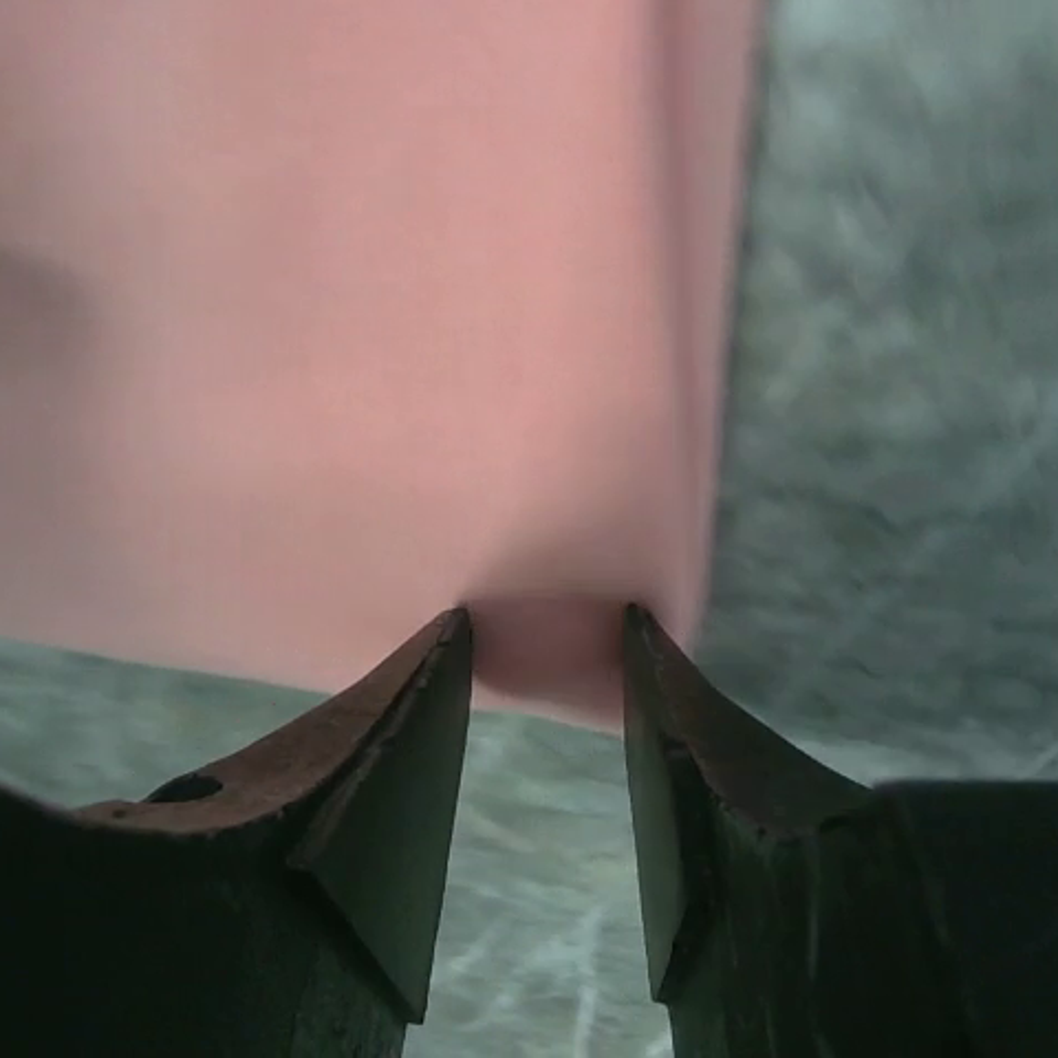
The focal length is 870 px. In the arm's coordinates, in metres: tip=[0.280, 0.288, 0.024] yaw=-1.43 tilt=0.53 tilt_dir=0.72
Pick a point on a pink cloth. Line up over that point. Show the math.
Pink cloth: at (289, 325)
Going straight down, the gripper lands at: (558, 611)
Error right in the picture: about -0.046 m
Error up in the picture: about 0.049 m
Picture right, in the arm's axes = (cos(yaw), sin(yaw)) = (cos(-1.43), sin(-1.43)) = (0.140, -0.990)
Picture up, in the arm's axes = (-sin(yaw), cos(yaw)) = (0.990, 0.140)
Move = error right * picture right + error up * picture up = -0.046 * (0.140, -0.990) + 0.049 * (0.990, 0.140) = (0.042, 0.052) m
Target = tip + move = (0.280, 0.288) + (0.042, 0.052) = (0.322, 0.340) m
Distance to move = sqrt(0.042^2 + 0.052^2) = 0.067 m
Lined up already (within 0.02 m)? 0.067 >= 0.02, so no
